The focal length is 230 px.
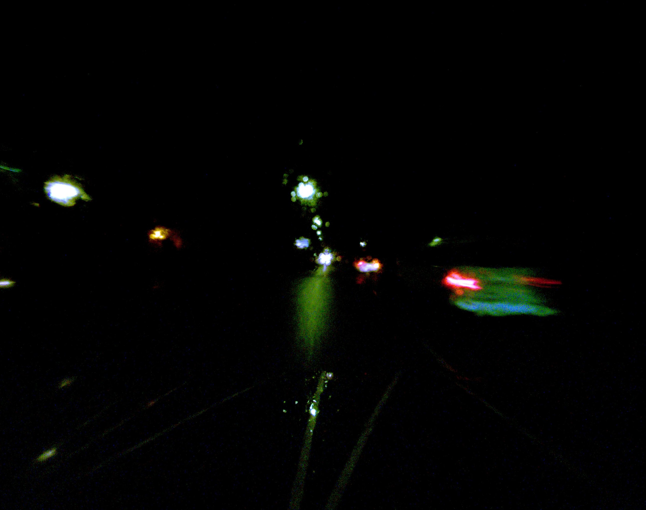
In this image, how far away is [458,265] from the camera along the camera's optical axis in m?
5.26

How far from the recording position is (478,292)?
428 centimetres

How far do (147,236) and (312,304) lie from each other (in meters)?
32.6

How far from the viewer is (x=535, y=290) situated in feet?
13.4

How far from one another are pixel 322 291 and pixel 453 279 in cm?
639

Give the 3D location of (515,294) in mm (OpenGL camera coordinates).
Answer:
(3443, -676, -4086)

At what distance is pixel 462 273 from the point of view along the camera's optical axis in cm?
478

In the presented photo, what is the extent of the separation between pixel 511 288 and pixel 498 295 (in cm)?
24

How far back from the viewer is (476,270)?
4.39 m

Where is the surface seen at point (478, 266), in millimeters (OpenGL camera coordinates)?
(2952, -176, -4341)

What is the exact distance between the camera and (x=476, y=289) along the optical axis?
4.31 meters

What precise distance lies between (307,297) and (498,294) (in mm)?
6287

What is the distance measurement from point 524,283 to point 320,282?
10.2 metres

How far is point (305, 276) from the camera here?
17.9 m

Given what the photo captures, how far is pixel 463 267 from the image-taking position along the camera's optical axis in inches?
212

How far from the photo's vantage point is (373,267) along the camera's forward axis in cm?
1919

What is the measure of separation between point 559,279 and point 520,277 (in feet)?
2.31

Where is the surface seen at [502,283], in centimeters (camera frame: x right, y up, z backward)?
(321, -46, -408)
